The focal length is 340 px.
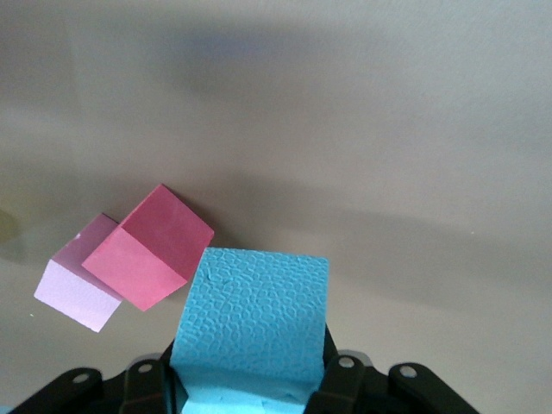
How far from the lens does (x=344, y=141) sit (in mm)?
217

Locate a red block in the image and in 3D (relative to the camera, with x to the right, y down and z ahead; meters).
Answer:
(151, 254), at (-0.085, 0.031, 0.224)

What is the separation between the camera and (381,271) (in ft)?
0.882

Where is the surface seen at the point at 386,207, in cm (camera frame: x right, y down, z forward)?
(7.8, -0.1, 23.8)

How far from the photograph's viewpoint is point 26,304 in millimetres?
393

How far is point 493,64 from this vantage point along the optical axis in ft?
0.587

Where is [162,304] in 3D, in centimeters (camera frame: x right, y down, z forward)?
(-12.0, 10.0, 34.6)

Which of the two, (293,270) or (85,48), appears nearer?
(293,270)

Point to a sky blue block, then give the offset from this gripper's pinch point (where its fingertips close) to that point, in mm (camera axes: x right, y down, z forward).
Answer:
(254,314), offset (2, -19, -35)

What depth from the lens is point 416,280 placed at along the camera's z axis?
0.268 m

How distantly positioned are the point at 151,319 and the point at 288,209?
22.0 centimetres

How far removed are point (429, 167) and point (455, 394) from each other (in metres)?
0.152

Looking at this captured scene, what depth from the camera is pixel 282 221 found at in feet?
0.854

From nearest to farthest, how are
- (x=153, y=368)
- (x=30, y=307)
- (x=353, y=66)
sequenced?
1. (x=153, y=368)
2. (x=353, y=66)
3. (x=30, y=307)

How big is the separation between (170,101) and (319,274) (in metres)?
0.157

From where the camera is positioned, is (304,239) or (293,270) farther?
(304,239)

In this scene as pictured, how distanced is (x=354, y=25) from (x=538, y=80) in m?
0.104

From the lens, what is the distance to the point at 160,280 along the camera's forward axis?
237mm

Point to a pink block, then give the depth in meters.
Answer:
(76, 288), 0.255 meters

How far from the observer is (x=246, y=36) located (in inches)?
7.65
